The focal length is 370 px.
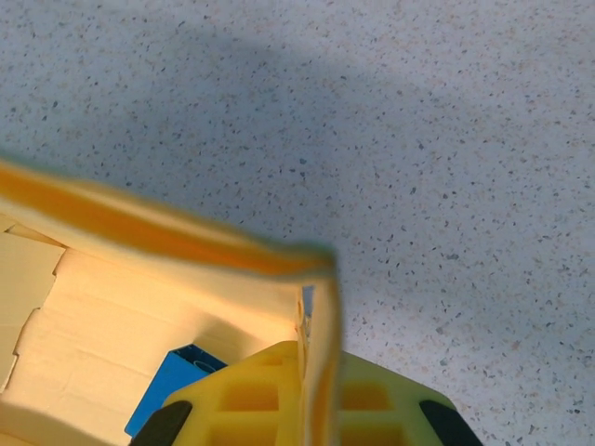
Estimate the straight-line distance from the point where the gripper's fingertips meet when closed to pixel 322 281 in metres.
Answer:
0.12

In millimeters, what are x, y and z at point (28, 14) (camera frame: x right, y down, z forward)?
(-195, -153, 261)

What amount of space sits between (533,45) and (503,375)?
9.11 inches

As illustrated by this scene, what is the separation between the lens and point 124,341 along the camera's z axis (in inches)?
7.57

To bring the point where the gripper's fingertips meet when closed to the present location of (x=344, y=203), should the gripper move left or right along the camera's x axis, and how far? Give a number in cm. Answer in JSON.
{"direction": "right", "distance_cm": 2.7}

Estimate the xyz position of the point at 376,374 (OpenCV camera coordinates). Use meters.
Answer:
(0.016, 0.030, 0.072)

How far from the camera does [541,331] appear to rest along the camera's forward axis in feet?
0.68

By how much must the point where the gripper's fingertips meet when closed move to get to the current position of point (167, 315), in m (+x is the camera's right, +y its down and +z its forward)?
(-0.072, 0.013, 0.103)

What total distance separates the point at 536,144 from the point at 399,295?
14.1cm

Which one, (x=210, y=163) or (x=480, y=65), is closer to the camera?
(x=210, y=163)

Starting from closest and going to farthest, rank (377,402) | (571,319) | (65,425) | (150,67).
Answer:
(377,402)
(65,425)
(571,319)
(150,67)

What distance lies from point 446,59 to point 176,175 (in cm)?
20.4

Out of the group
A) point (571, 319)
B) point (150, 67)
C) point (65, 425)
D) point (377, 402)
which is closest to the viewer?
point (377, 402)

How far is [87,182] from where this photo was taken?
0.742 ft

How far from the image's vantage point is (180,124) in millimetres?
239

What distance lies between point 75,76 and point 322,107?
6.71 inches

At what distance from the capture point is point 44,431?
0.18 meters

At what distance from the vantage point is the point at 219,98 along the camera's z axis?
24.4 cm

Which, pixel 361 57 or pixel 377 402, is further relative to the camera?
pixel 361 57

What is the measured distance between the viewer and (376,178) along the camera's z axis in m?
0.23

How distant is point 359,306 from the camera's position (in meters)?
0.21

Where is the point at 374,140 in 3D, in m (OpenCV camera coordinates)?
(0.049, -0.056, 0.238)

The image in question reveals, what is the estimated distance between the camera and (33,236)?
0.666ft

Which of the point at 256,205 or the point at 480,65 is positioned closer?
the point at 256,205

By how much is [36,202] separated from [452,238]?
0.25 meters

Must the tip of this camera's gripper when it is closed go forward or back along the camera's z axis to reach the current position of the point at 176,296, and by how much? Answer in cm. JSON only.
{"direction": "forward", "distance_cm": 10.5}

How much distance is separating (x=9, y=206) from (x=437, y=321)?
0.25 m
